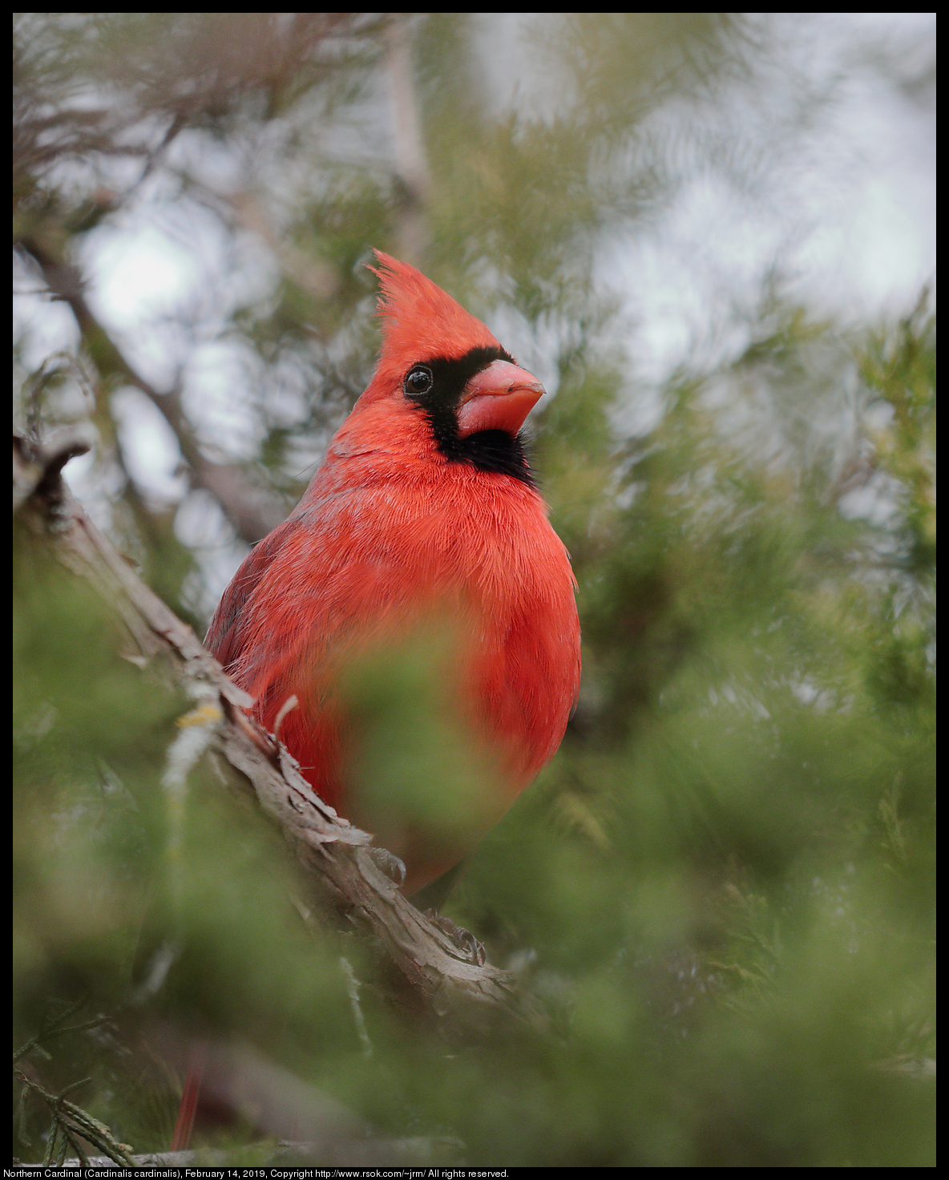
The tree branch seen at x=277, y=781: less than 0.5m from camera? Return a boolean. True
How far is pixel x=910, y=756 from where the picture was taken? Approximately 0.260m
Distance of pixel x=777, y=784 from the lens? Approximately 0.261m
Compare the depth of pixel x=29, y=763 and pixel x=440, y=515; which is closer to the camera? Pixel x=29, y=763
